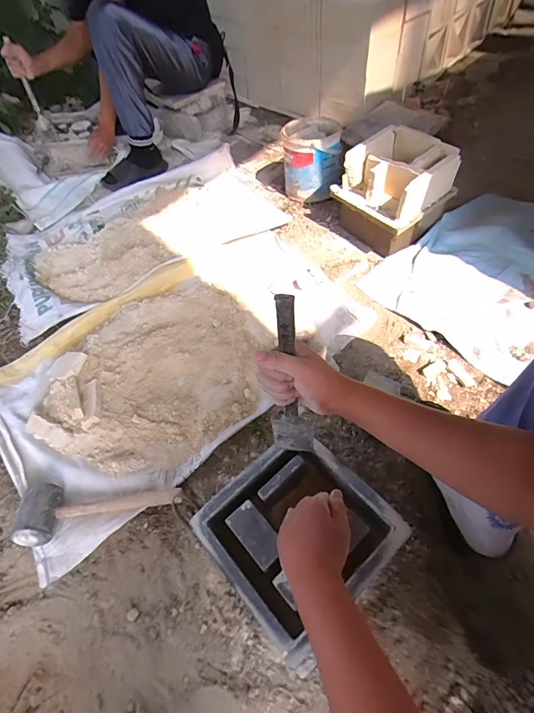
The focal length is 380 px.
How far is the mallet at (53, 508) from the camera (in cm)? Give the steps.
Endpoints: (11, 541), (178, 488)
Physical size ≈ 31.6 cm
Apparent size = sqrt((178 - 11)^2 + (541 - 488)^2) = 175 px
Depth = focal length * physical size / apparent size = 380 * 31.6 / 175 = 68.6 cm
